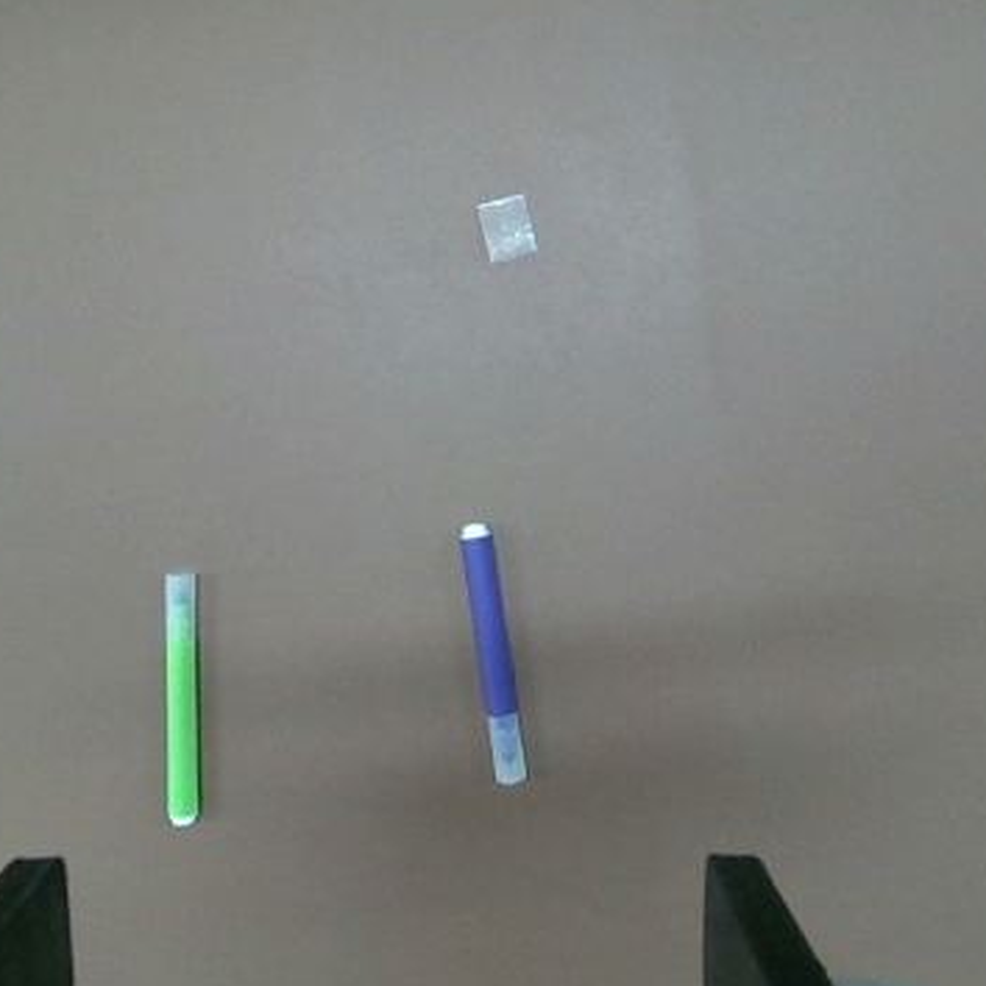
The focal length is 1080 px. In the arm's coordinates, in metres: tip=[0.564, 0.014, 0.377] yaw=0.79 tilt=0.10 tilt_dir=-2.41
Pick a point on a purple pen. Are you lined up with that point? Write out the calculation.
Purple pen: pixel (477, 538)
Going straight down, the gripper lands at: (510, 534)
Offset right in the image ≈ -0.016 m
Offset up in the image ≈ -0.001 m
Image right, in the arm's axes = (cos(yaw), sin(yaw)) = (cos(0.79), sin(0.79)) = (0.704, 0.710)
Image up, in the arm's axes = (-sin(yaw), cos(yaw)) = (-0.710, 0.704)
Move = offset right × image right + offset up × image up = -0.016 × (0.704, 0.710) + (-0.001) × (-0.710, 0.704) = (-0.011, -0.012) m
Target = tip + move = (0.564, 0.014) + (-0.011, -0.012) = (0.553, 0.002) m
Length of the move = √((-0.011)² + (-0.012)²) = 0.016 m
Lined up (within 0.02 m)? 0.016 < 0.02, so yes
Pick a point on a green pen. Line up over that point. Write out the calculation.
Green pen: pixel (179, 586)
Going straight down, the gripper lands at: (510, 534)
Offset right in the image ≈ -0.171 m
Offset up in the image ≈ -0.025 m
Image right, in the arm's axes = (cos(yaw), sin(yaw)) = (cos(0.79), sin(0.79)) = (0.704, 0.710)
Image up, in the arm's axes = (-sin(yaw), cos(yaw)) = (-0.710, 0.704)
Move = offset right × image right + offset up × image up = -0.171 × (0.704, 0.710) + (-0.025) × (-0.710, 0.704) = (-0.103, -0.139) m
Target = tip + move = (0.564, 0.014) + (-0.103, -0.139) = (0.461, -0.125) m
Length of the move = √((-0.103)² + (-0.139)²) = 0.173 m
Already lined up (within 0.02 m)? 0.173 ≥ 0.02, so no
